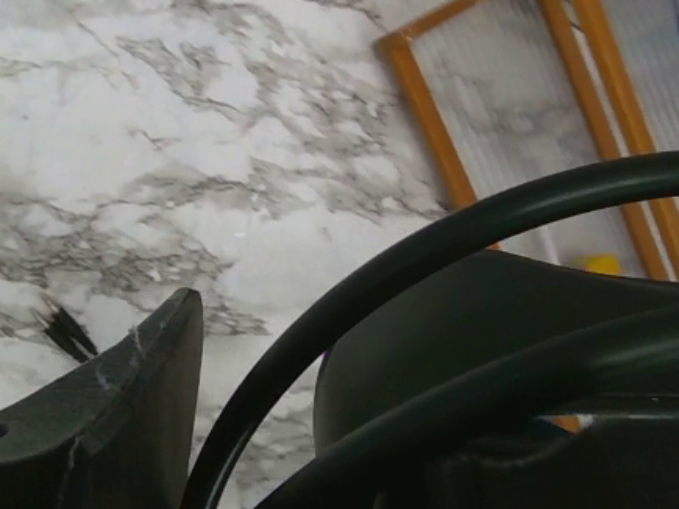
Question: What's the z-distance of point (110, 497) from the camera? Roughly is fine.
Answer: 74 millimetres.

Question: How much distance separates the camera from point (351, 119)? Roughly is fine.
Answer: 507 millimetres.

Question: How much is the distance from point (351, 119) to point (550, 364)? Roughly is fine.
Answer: 451 millimetres.

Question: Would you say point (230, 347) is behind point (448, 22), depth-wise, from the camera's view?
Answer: No.

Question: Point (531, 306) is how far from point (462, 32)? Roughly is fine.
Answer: 500 millimetres.

